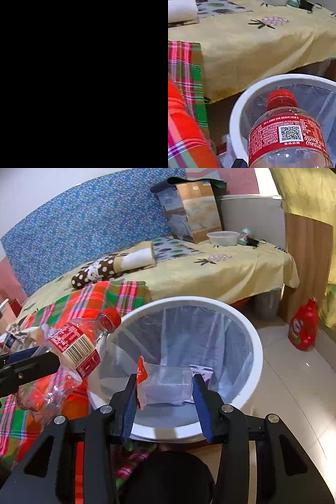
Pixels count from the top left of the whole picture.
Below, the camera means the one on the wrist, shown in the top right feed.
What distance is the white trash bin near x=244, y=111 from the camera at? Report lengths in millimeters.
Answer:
264
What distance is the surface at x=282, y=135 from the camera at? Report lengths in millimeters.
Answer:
114
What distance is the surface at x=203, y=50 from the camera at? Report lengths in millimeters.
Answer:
555
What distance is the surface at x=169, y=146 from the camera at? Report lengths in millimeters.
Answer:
194
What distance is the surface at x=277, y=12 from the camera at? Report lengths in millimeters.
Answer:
918
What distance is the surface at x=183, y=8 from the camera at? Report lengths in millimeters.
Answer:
657
